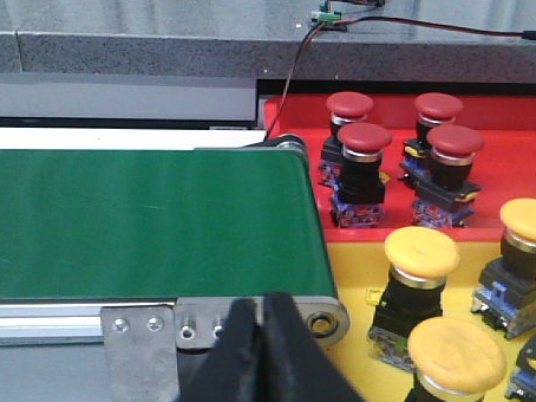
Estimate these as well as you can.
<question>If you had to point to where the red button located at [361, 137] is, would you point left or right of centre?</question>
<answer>right</answer>
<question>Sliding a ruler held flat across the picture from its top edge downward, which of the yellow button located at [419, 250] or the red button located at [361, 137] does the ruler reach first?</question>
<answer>the red button</answer>
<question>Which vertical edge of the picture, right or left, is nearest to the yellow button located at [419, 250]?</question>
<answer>right</answer>
